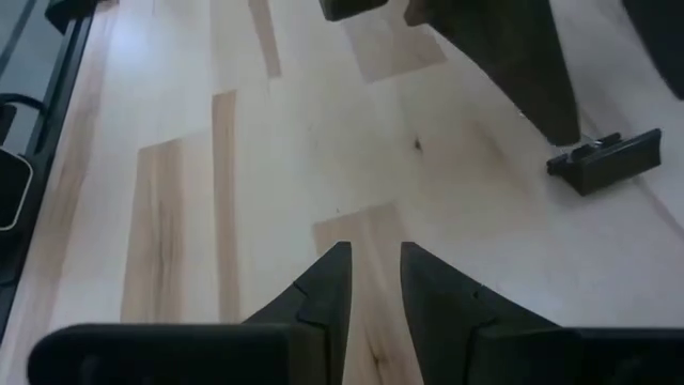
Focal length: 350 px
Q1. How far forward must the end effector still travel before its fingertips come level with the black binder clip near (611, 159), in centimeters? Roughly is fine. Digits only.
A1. 3

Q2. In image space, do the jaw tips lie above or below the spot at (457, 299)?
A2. Above.

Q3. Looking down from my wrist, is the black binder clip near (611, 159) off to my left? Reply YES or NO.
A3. NO.

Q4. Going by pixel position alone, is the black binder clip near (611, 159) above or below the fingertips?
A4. Above.

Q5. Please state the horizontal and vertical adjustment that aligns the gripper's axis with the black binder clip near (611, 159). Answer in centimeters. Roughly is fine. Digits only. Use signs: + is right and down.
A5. 9, -2

